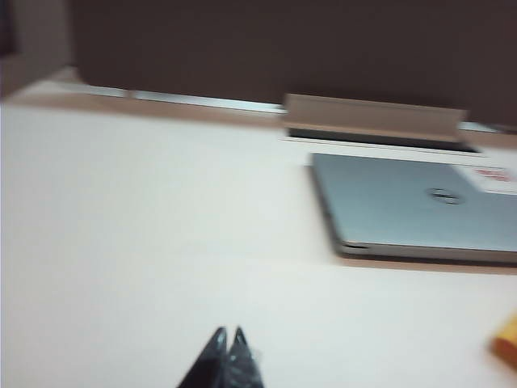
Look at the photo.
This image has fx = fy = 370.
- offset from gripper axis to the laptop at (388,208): 15.2 cm right / 14.4 cm down
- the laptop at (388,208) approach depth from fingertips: 30.8 cm
